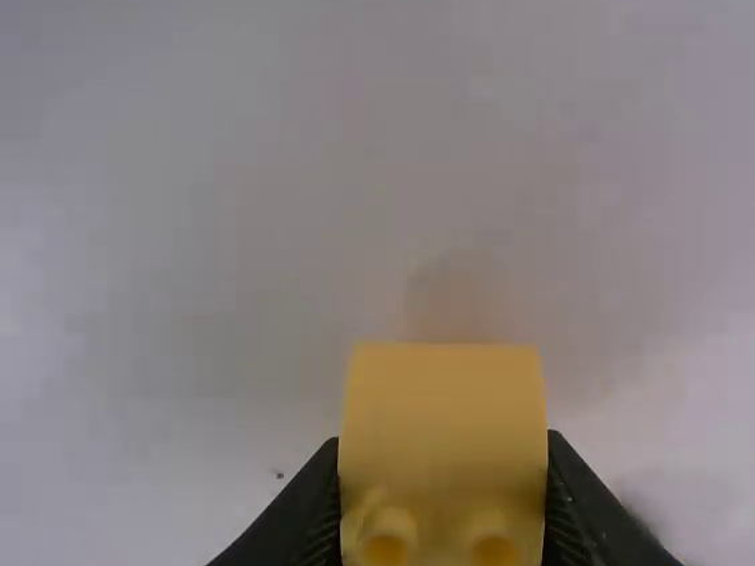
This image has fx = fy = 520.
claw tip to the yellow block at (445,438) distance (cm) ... 2
